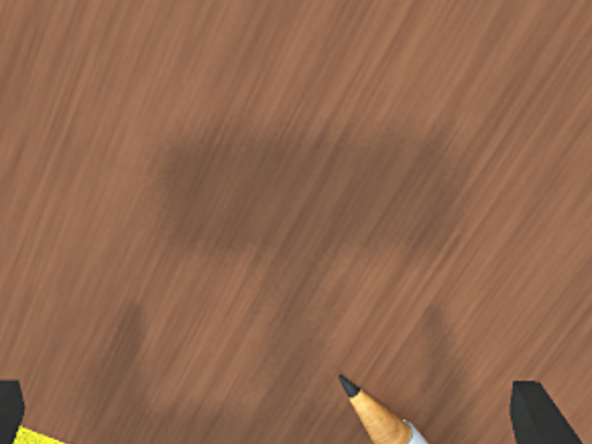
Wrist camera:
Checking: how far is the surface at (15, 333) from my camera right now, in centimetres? 26.8 centimetres
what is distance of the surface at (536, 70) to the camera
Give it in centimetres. 22.3 centimetres
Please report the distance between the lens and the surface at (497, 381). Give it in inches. 10.6 inches
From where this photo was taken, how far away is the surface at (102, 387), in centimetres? 27.6 centimetres
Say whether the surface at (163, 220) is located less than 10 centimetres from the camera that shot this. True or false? False
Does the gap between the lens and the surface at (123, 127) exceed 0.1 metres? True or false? True
